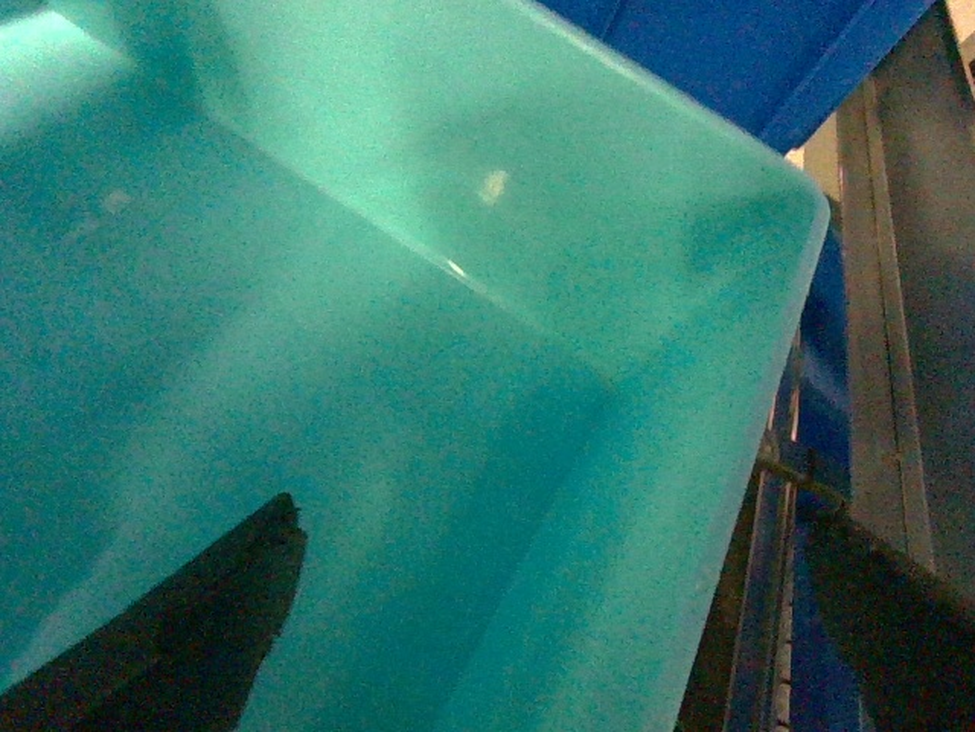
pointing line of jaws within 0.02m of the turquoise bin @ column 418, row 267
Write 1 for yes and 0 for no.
0
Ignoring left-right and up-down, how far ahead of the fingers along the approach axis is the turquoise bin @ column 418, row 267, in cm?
14.1cm
